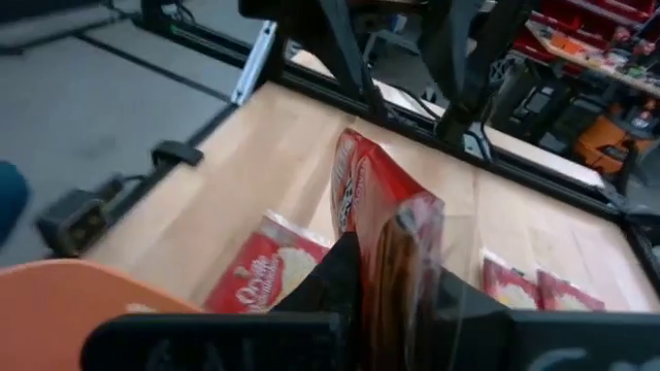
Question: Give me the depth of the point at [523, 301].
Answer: 40.4 cm

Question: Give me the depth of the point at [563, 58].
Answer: 247.0 cm

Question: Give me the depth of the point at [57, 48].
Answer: 193.4 cm

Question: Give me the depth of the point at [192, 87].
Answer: 203.3 cm

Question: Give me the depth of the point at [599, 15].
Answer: 301.0 cm

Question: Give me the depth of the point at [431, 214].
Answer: 6.4 cm

